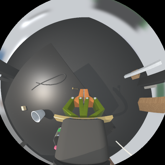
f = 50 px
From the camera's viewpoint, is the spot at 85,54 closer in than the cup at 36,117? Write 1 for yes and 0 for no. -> 0
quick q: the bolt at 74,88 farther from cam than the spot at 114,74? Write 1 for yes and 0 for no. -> 0
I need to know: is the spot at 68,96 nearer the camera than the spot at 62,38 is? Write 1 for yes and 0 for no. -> 1
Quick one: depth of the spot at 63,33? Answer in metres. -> 1.46
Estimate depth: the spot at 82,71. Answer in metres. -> 1.26
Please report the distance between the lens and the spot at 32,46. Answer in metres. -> 1.23
